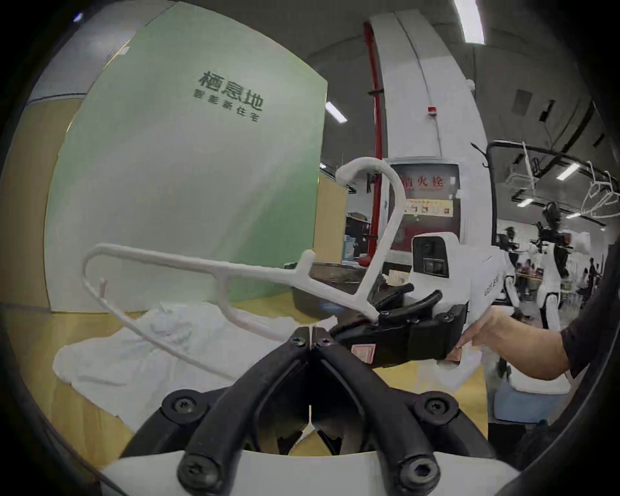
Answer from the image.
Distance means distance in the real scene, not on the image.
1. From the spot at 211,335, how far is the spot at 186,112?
About 69.4 cm
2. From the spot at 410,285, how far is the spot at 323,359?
About 12.2 cm
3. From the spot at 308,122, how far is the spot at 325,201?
About 46.3 cm
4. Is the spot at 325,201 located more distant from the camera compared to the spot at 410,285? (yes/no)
Yes
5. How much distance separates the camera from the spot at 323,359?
About 7.9 cm
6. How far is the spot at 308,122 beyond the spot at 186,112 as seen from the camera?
About 44.2 cm
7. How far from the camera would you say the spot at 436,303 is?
About 11.9 cm
